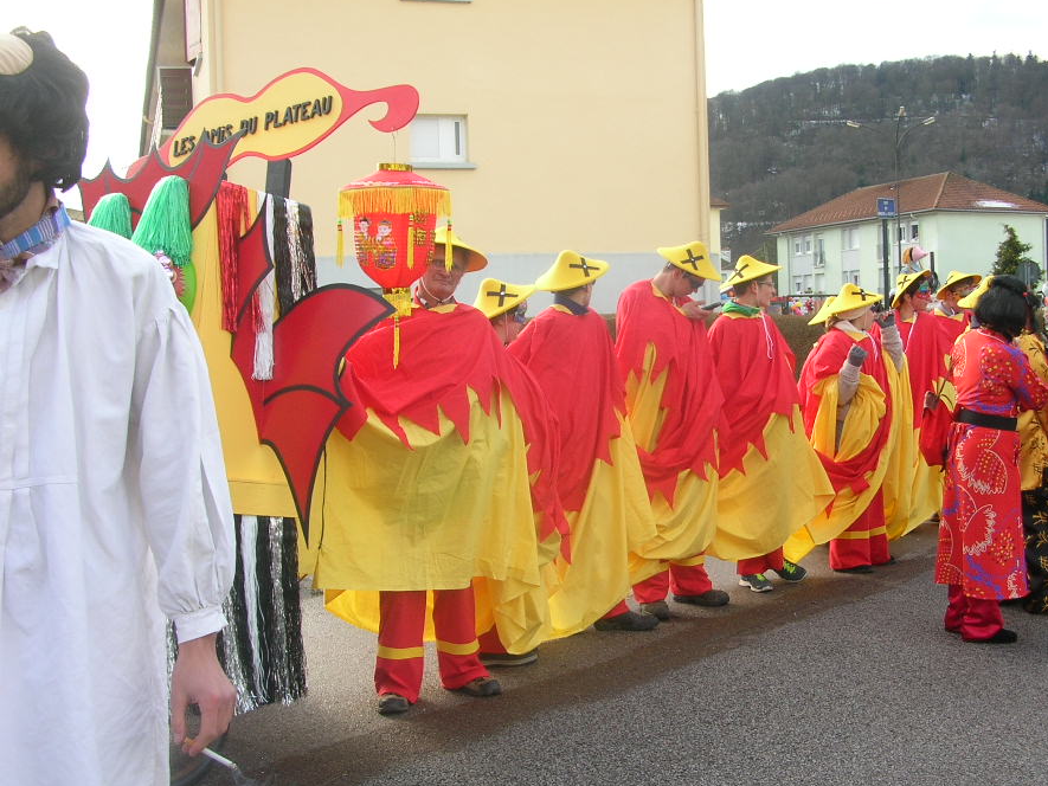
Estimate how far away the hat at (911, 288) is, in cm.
836.2
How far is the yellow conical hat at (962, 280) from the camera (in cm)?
897.2
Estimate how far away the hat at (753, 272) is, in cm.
652.0
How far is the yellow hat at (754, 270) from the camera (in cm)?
652.0
